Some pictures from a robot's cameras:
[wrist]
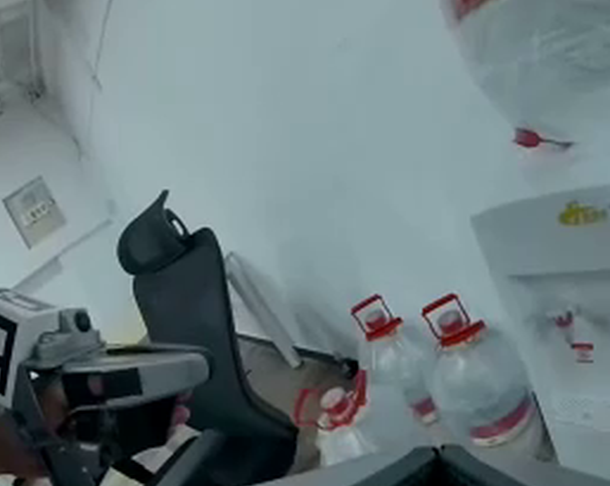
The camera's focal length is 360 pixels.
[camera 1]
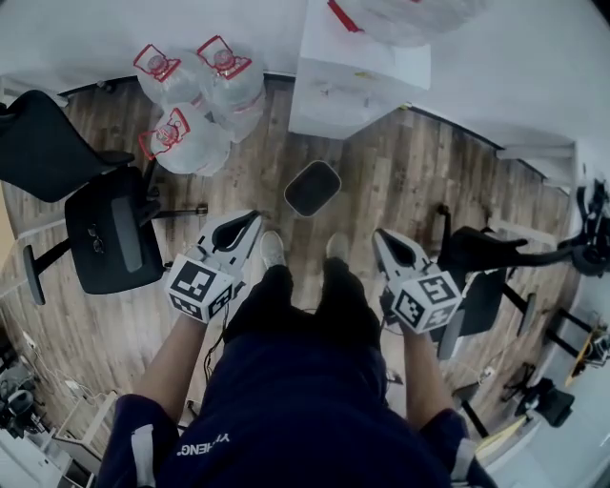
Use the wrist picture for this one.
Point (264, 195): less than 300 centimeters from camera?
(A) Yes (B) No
A
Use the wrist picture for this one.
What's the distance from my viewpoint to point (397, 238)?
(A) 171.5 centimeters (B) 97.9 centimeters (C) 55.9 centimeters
B
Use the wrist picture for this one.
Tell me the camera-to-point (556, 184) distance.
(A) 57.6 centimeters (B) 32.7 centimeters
B
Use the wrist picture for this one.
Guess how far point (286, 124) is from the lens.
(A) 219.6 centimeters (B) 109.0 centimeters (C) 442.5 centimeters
B
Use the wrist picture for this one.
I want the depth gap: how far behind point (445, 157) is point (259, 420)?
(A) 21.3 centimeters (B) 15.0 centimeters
B
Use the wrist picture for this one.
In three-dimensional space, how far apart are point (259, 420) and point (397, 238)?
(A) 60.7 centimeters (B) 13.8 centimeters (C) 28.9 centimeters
A
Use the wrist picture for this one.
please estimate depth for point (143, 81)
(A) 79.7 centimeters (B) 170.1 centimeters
B
